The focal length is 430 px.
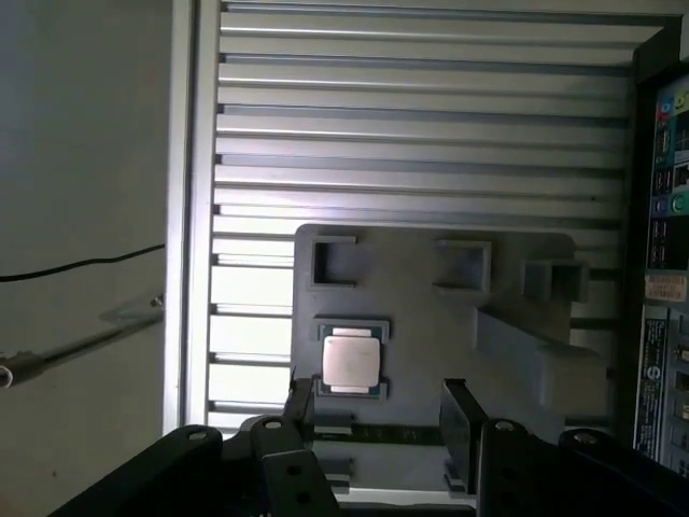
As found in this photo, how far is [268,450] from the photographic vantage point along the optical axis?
0.099 m

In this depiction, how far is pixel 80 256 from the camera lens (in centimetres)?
118.4

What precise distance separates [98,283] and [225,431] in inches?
40.70

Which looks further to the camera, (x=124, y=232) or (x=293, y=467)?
(x=124, y=232)

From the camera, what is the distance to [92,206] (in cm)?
118.0

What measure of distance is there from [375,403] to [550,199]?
0.694 feet

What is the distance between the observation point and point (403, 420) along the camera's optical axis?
33.5 cm

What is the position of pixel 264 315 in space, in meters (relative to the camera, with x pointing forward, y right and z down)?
(0.341, -0.065, 0.041)

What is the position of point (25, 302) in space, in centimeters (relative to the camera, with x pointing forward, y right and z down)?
(118.9, -90.5, 10.8)

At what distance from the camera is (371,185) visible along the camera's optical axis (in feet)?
1.101

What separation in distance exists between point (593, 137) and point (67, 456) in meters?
1.485

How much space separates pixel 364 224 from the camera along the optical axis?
33.7 cm

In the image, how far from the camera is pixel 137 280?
1184 millimetres

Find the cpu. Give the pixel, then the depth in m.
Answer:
(352,360), 0.318 m

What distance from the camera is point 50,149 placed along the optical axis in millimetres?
1177

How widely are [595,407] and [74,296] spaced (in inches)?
52.19

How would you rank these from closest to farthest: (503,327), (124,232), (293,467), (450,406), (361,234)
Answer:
(293,467), (450,406), (503,327), (361,234), (124,232)

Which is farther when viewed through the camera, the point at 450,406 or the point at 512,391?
the point at 512,391
